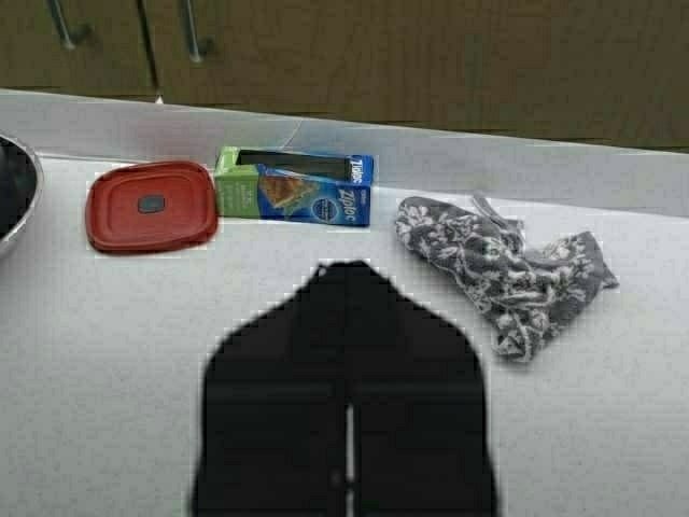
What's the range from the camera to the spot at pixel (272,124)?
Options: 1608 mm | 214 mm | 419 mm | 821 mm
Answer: 821 mm
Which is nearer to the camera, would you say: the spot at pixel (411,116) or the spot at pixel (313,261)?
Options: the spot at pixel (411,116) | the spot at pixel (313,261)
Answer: the spot at pixel (411,116)
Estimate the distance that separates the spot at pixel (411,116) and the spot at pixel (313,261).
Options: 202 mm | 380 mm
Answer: 380 mm
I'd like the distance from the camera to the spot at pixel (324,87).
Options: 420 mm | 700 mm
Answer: 420 mm
